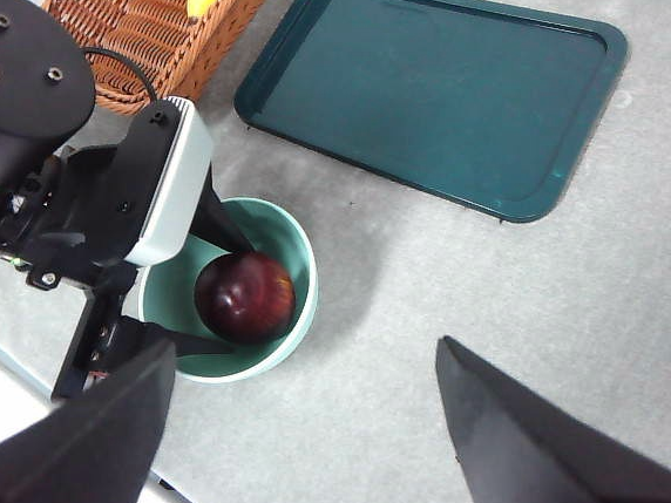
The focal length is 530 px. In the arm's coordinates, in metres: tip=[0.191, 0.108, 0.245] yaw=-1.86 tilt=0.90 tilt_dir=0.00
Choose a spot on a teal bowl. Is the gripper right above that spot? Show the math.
Teal bowl: at (270, 229)
Going straight down, the gripper lands at: (430, 447)
Gap right in the picture: about -0.093 m
Gap up in the picture: about 0.142 m
Picture right, in the arm's axes = (cos(yaw), sin(yaw)) = (cos(-1.86), sin(-1.86)) = (-0.285, -0.958)
Picture up, in the arm's axes = (-sin(yaw), cos(yaw)) = (0.958, -0.285)
Move = gap right * picture right + gap up * picture up = -0.093 * (-0.285, -0.958) + 0.142 * (0.958, -0.285) = (0.163, 0.049) m
Target = tip + move = (0.191, 0.108) + (0.163, 0.049) = (0.354, 0.157) m
Length of the move = sqrt(0.163^2 + 0.049^2) = 0.170 m
Lined up (within 0.02 m)? 0.170 >= 0.02, so no
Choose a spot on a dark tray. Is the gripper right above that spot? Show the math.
Dark tray: at (466, 100)
Going straight down, the gripper lands at: (430, 447)
Gap right in the picture: about 0.050 m
Gap up in the picture: about 0.234 m
Picture right, in the arm's axes = (cos(yaw), sin(yaw)) = (cos(-1.86), sin(-1.86)) = (-0.285, -0.958)
Picture up, in the arm's axes = (-sin(yaw), cos(yaw)) = (0.958, -0.285)
Move = gap right * picture right + gap up * picture up = 0.050 * (-0.285, -0.958) + 0.234 * (0.958, -0.285) = (0.210, -0.115) m
Target = tip + move = (0.191, 0.108) + (0.210, -0.115) = (0.401, -0.007) m
Length of the move = sqrt(0.210^2 + (-0.115)^2) = 0.239 m
Lined up (within 0.02 m)? 0.239 >= 0.02, so no
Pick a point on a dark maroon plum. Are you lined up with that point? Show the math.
Dark maroon plum: at (244, 297)
Going straight down, the gripper lands at: (430, 447)
Gap right in the picture: about -0.095 m
Gap up in the picture: about 0.080 m
Picture right, in the arm's axes = (cos(yaw), sin(yaw)) = (cos(-1.86), sin(-1.86)) = (-0.285, -0.958)
Picture up, in the arm's axes = (-sin(yaw), cos(yaw)) = (0.958, -0.285)
Move = gap right * picture right + gap up * picture up = -0.095 * (-0.285, -0.958) + 0.080 * (0.958, -0.285) = (0.104, 0.068) m
Target = tip + move = (0.191, 0.108) + (0.104, 0.068) = (0.295, 0.176) m
Length of the move = sqrt(0.104^2 + 0.068^2) = 0.124 m
Lined up (within 0.02 m)? 0.124 >= 0.02, so no
